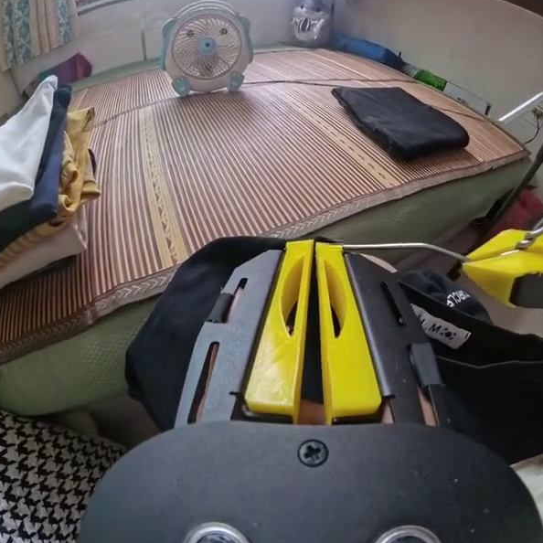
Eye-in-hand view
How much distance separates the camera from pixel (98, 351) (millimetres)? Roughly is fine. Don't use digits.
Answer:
Three hundred seventy-three millimetres.
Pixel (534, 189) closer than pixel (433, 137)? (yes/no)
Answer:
No.
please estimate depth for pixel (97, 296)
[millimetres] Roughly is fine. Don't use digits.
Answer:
Three hundred ninety-seven millimetres.
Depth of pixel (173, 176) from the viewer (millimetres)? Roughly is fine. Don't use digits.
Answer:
Five hundred fifty-eight millimetres.
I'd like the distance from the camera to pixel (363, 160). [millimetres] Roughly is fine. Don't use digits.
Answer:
Six hundred ten millimetres.
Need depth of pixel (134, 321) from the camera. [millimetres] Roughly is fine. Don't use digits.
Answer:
Three hundred ninety-one millimetres.
